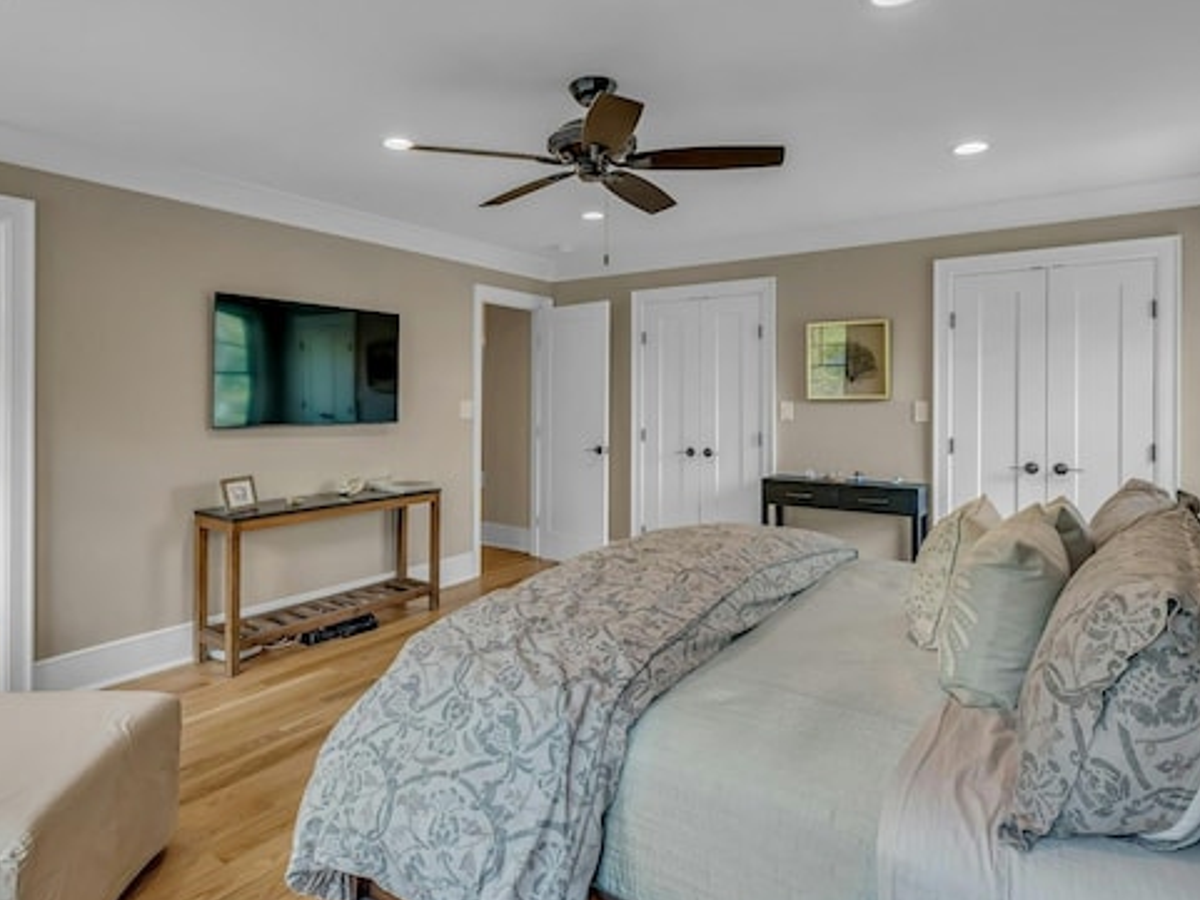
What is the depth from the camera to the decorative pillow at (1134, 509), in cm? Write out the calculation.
Edges: (1090, 542), (1174, 495)
Actual size parallel to the image plane ~ 24.7 cm
Size in the image = sqrt((1174 - 1090)**2 + (542 - 495)**2) = 96 px
Focal length ~ 750 px
Distance = focal length * actual size / size in the image = 750 * 24.7 / 96 = 193.0 cm
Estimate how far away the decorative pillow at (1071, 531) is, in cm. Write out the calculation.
Edges: (1057, 497), (1084, 562)
Actual size parallel to the image plane ~ 16.9 cm
Size in the image = sqrt((1084 - 1057)**2 + (562 - 497)**2) = 70 px
Distance = focal length * actual size / size in the image = 750 * 16.9 / 70 = 181.1 cm
